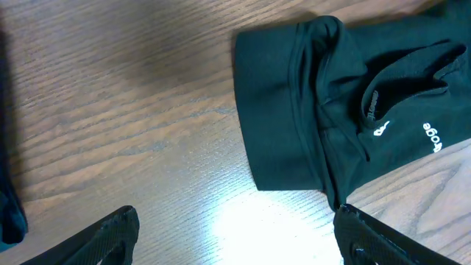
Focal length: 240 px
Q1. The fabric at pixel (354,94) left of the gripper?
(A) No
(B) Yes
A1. A

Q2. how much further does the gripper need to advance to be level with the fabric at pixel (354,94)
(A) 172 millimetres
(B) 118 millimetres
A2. A

